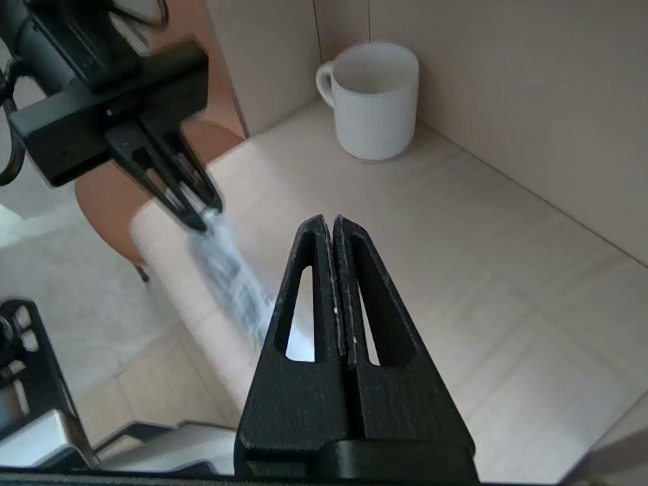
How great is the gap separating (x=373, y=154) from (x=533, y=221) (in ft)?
0.594

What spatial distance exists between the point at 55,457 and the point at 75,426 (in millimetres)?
50

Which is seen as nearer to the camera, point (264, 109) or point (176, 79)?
point (176, 79)

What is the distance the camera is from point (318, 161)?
53.5 centimetres

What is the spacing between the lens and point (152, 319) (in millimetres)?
1402

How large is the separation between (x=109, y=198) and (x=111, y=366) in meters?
0.619

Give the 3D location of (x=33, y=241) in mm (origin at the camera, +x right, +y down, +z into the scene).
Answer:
(-1204, -5, 1716)

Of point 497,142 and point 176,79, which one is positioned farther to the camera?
point 497,142

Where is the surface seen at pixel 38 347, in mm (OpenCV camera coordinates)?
(-428, 156, 621)

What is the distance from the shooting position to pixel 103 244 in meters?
1.631

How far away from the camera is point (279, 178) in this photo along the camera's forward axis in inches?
20.77

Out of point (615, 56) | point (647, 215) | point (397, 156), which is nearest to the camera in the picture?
point (615, 56)

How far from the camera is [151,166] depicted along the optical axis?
0.864 ft

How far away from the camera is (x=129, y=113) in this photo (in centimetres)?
25.9

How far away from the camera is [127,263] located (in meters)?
1.556

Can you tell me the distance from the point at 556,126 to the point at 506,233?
10.7cm

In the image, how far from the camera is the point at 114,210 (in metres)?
0.971

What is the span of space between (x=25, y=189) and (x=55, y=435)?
5.945 feet

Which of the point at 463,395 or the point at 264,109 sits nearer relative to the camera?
the point at 463,395

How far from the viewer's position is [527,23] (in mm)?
359

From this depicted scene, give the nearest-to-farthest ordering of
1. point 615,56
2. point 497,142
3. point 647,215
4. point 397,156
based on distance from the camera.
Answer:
point 615,56 → point 647,215 → point 497,142 → point 397,156

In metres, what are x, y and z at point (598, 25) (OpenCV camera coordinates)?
(0.193, -0.154, 0.319)

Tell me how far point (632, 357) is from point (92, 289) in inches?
62.54
